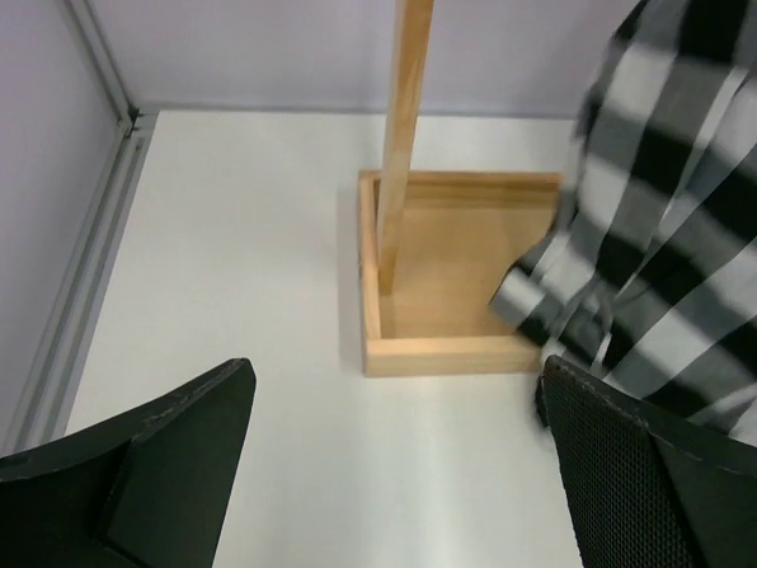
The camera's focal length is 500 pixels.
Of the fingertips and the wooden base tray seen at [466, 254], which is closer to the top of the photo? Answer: the wooden base tray seen at [466, 254]
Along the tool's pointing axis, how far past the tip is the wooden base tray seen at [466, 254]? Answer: 33.5 centimetres
